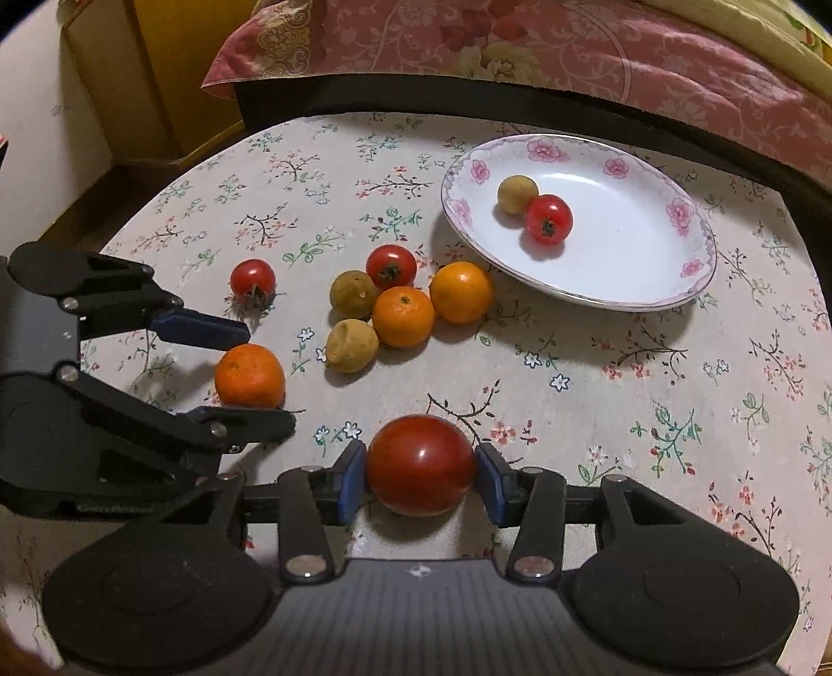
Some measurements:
If the photo were read like a map with north at the top, which of the yellow-green fruit at pixel (353, 341) or the large red tomato at pixel (420, 460) would be further north?
=> the yellow-green fruit
A robot reported the yellow-green fruit at pixel (353, 341) as the less distant object compared with the large red tomato at pixel (420, 460). Was that report accurate?
=> no
Suppose a cable pulls the large red tomato at pixel (420, 460) and the yellow-green fruit at pixel (353, 341) toward the lens at the same speed. Does the large red tomato at pixel (420, 460) arrive first?
=> yes
